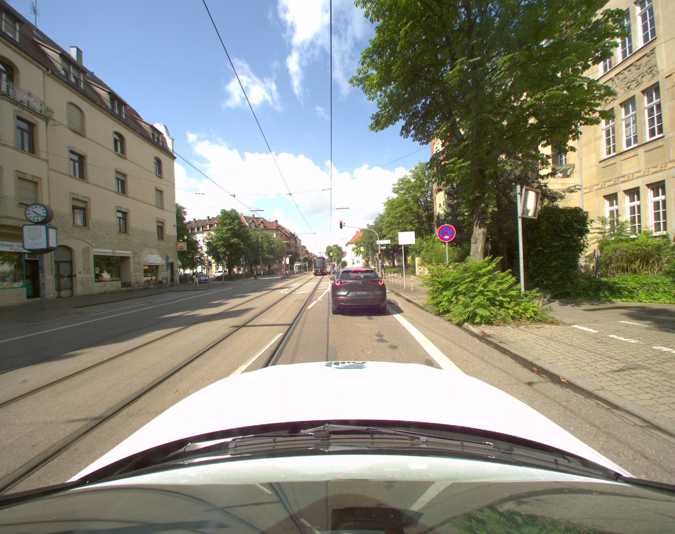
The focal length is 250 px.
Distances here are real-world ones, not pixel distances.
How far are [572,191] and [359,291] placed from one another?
12095mm

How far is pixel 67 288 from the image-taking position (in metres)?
17.7

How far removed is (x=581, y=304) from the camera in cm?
747

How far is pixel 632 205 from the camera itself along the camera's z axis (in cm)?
1165

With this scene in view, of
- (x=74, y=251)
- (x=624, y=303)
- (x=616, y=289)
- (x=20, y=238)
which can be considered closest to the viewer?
(x=624, y=303)

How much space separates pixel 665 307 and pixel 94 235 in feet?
101

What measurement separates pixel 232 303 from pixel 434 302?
9.04m

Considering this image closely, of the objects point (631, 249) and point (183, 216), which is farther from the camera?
point (183, 216)

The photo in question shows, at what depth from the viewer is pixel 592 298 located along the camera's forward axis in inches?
323

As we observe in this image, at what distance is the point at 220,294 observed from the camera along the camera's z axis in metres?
18.1

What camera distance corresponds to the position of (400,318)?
24.3ft

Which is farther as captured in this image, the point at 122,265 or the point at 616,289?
the point at 122,265

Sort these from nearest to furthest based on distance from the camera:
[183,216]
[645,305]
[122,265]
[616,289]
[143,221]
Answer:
[645,305] → [616,289] → [122,265] → [143,221] → [183,216]

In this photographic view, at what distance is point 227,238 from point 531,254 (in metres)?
46.5

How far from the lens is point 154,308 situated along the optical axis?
12.4 meters

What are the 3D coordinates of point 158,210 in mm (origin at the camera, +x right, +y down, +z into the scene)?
(-19886, -5867, 27415)

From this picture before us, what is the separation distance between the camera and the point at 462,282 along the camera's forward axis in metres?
6.70

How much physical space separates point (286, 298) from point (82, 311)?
33.6ft

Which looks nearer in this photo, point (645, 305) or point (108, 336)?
point (108, 336)

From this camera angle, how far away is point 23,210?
1419cm

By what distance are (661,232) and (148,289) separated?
117 feet

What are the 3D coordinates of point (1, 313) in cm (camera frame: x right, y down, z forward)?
(-1605, 221, 1188)

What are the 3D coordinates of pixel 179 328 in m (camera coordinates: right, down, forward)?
(-4.52, 1.72, 6.99)
